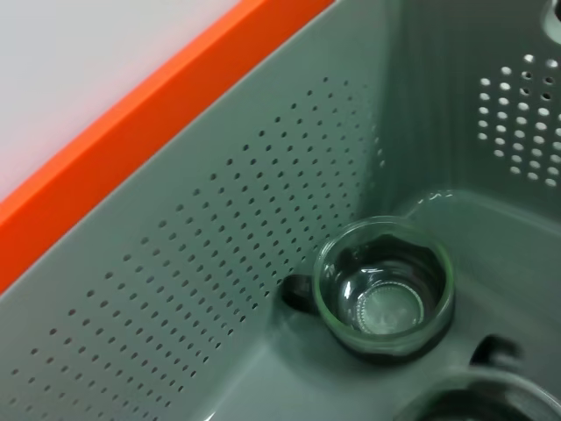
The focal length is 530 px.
i need the depth for the perforated wall seen at (220, 264)
~10.5 inches
depth of the spot at pixel (301, 231)
~11.9 inches
The spot at pixel (86, 257) or the spot at pixel (378, 167): which one is farther away from the camera?
The spot at pixel (378, 167)
Estimate the true distance between the spot at pixel (228, 105) and the perforated wall seen at (220, 264).
~3.3 inches
What's the distance between the spot at pixel (86, 257) and the spot at pixel (301, 231)?
~5.0 inches
distance the spot at pixel (93, 24) and the spot at pixel (286, 209)
~5.3 inches
What's the depth to the spot at pixel (93, 24)?
~7.1 inches
